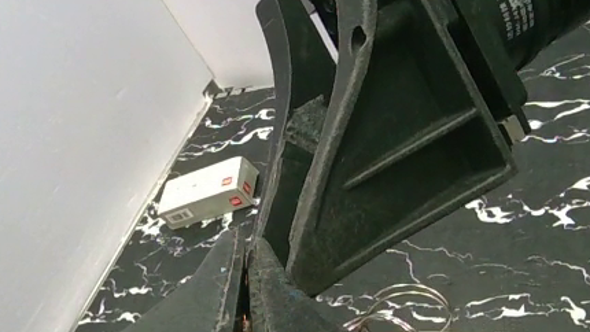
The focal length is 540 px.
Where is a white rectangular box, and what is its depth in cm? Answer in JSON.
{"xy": [217, 190], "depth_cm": 60.9}
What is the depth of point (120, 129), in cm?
74.0
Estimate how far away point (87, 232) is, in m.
0.688
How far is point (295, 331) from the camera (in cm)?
8.2
